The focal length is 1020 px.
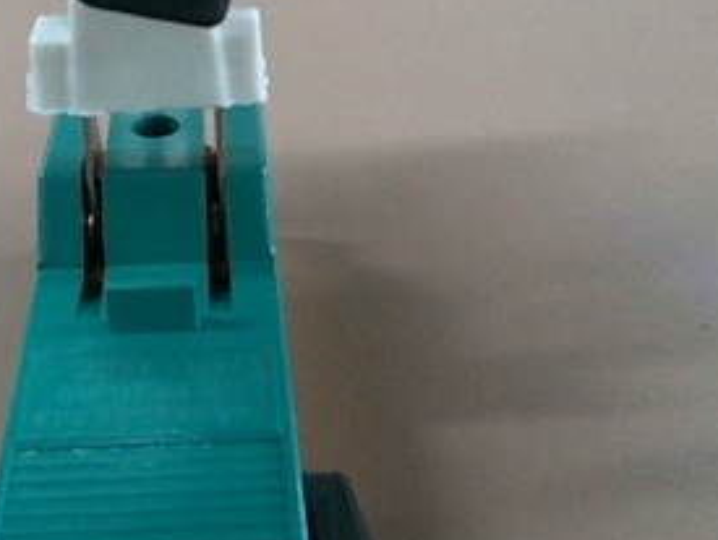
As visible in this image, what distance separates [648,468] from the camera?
0.606 ft

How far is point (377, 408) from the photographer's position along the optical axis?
0.634 ft

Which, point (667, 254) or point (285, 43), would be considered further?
point (285, 43)

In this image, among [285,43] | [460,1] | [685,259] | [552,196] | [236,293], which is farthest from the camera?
[460,1]

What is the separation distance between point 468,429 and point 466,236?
62 mm

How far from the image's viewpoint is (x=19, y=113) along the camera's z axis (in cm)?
28.6

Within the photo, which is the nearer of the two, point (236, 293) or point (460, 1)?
point (236, 293)

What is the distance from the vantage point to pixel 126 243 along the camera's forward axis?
0.552ft

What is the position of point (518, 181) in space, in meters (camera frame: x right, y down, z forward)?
(0.039, -0.023, 0.260)

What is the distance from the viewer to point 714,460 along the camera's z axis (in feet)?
0.612

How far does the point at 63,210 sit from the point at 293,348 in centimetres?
5.8

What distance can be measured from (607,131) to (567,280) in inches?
2.85

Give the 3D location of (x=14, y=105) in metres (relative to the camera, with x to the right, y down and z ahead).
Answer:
(-0.103, -0.049, 0.289)

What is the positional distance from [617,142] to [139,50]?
155 mm

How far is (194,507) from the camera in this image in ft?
0.431

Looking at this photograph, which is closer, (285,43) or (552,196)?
(552,196)

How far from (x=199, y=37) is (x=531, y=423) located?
3.58 inches

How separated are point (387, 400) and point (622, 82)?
15.6 cm

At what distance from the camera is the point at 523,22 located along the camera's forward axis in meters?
0.345

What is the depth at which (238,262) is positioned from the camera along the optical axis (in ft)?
0.568

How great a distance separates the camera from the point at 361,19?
34.4cm

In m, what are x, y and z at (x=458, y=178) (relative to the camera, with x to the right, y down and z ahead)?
(0.024, -0.024, 0.261)

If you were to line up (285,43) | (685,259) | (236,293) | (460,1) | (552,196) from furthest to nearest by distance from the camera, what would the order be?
(460,1), (285,43), (552,196), (685,259), (236,293)
